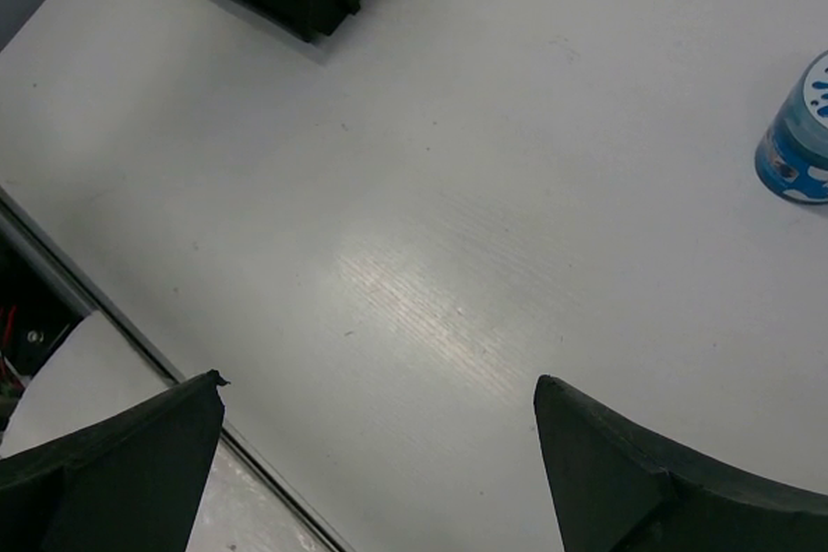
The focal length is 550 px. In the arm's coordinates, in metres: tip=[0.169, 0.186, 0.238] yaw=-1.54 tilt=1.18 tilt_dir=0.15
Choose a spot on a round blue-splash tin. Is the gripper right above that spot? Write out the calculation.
Round blue-splash tin: at (793, 160)
Spot straight below the gripper: (487, 444)
Gap right in the picture ≈ 0.191 m
Gap up in the picture ≈ 0.155 m
Picture right, in the arm's axes = (cos(yaw), sin(yaw)) = (cos(-1.54), sin(-1.54)) = (0.031, -1.000)
Picture up, in the arm's axes = (-sin(yaw), cos(yaw)) = (1.000, 0.031)
Move = gap right · picture right + gap up · picture up = 0.191 · (0.031, -1.000) + 0.155 · (1.000, 0.031) = (0.161, -0.186) m
New position = tip + move = (0.169, 0.186) + (0.161, -0.186) = (0.330, 0.000) m
Distance to move = √(0.161² + (-0.186)²) = 0.246 m
Lined up (within 0.02 m)? 0.246 ≥ 0.02, so no
